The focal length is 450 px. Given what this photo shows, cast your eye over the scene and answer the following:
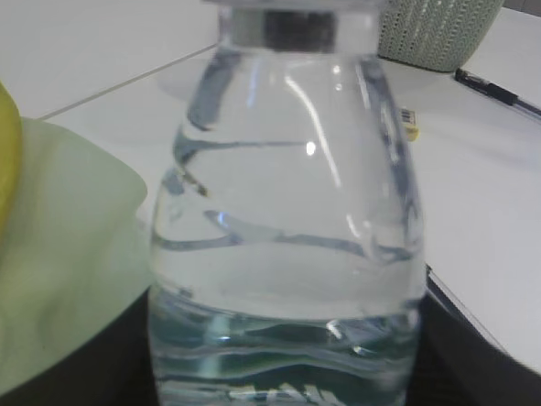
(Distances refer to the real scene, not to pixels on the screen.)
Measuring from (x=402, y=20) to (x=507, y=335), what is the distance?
33.3 centimetres

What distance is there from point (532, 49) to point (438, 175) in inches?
14.66

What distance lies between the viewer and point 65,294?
0.197 m

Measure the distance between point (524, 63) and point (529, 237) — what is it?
33.6 centimetres

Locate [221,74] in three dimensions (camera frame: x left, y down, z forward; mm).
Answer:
(45, -119, 412)

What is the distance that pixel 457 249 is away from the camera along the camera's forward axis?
25.7cm

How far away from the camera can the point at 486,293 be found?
235mm

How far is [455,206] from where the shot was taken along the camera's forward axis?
28.7 centimetres

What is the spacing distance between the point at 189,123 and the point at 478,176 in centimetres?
21.3

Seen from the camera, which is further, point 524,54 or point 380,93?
point 524,54

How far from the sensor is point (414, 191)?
30.2 centimetres

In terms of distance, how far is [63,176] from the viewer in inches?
8.56

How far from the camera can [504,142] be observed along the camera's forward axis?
0.364 meters

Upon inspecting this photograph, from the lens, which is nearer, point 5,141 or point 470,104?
point 5,141

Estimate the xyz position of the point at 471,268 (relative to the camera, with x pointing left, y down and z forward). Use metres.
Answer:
(-0.109, 0.035, 0.246)

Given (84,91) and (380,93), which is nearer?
(84,91)

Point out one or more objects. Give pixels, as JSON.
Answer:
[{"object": "bottle", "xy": [285, 206]}]

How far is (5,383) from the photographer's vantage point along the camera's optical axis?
0.543 feet
